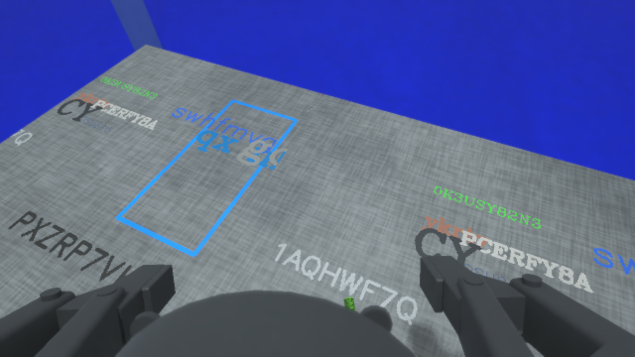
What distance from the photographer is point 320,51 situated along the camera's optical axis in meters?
1.682

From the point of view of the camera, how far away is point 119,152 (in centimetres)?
23.7

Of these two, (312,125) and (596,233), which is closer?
(596,233)

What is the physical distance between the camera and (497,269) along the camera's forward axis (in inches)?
6.98

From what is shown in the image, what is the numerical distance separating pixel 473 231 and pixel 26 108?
1.867 metres

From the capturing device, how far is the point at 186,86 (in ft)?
0.930

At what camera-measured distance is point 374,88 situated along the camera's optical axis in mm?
1481

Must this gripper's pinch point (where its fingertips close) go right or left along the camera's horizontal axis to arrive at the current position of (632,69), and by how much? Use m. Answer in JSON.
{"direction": "right", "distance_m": 1.440}

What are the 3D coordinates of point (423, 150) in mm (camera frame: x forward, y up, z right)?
(232, 20, 73)

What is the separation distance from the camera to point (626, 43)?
1668mm

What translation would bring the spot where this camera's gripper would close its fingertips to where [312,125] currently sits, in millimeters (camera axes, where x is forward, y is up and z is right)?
(138, 72, 3)

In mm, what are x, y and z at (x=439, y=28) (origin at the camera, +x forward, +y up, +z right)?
(1798, 804, 650)

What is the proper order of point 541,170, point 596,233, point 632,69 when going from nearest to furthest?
point 596,233 < point 541,170 < point 632,69

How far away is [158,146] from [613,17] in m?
2.501

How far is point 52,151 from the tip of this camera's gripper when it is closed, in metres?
0.228

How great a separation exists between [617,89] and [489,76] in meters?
0.521

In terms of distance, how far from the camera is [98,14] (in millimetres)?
1983

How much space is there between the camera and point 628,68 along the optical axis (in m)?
1.533

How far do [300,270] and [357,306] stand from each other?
0.035 metres

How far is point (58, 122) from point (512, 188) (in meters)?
0.329

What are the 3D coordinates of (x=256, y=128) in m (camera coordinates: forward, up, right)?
(0.249, 0.037, -0.045)

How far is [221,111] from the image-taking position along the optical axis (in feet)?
0.860

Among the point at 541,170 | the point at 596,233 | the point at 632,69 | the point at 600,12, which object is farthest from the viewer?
the point at 600,12

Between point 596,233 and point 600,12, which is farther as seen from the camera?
point 600,12

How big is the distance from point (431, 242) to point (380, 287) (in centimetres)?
4.0

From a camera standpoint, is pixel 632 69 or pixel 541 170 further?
pixel 632 69
